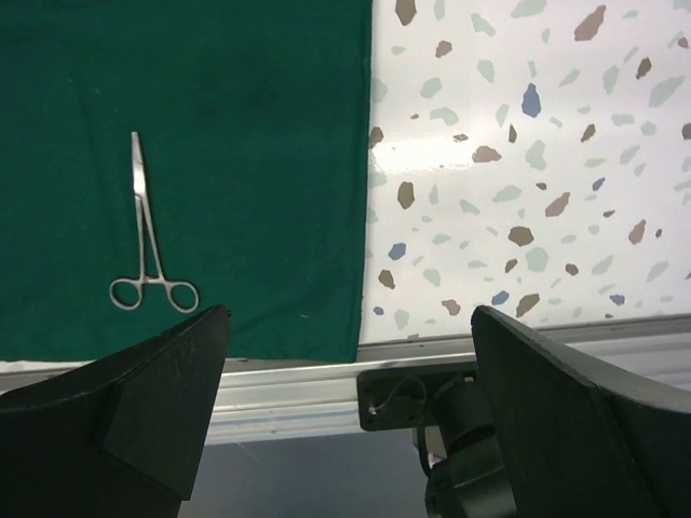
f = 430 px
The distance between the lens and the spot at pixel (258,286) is 33.5 cm.
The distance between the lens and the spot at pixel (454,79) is 27.2 cm.
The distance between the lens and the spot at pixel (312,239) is 31.8 cm.
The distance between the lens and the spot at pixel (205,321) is 12.6 cm.
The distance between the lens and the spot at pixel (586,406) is 7.7 cm.
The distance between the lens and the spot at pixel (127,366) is 9.0 cm.
